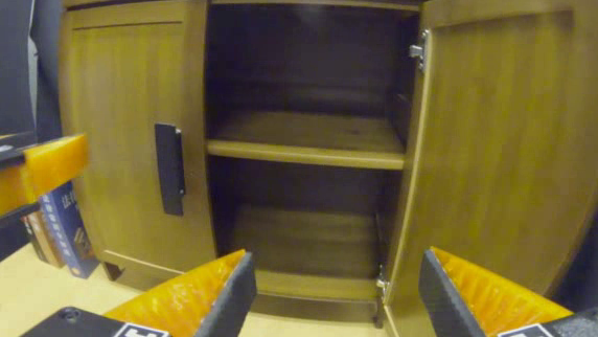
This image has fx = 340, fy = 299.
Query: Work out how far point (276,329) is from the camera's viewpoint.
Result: 0.53 metres
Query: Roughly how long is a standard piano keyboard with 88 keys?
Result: About 1.2 metres
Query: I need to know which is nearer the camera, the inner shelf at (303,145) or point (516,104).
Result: point (516,104)
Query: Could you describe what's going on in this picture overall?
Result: A brown wooden cabinet stands on a pale surface with its right side open, showing empty shelf space inside. The left door is shut and has a black handle. Orange and black gripper fingers reach in from the bottom edge, and a few books stand off to the left.
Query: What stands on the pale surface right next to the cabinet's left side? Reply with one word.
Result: Books
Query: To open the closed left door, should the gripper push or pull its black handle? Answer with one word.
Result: Pull
